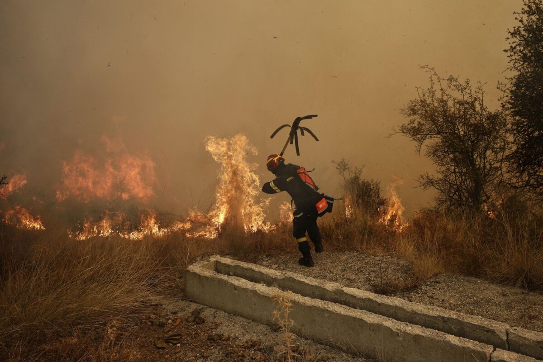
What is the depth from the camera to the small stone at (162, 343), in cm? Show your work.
Edges: (153, 344), (171, 344)
True size parallel to the image plane: about 17.6 cm
Size in pixels = 171 - 153 = 18 px
Focal length: about 410 px
Distance = focal length * true size / size in pixels = 410 * 17.6 / 18 = 400.9 cm
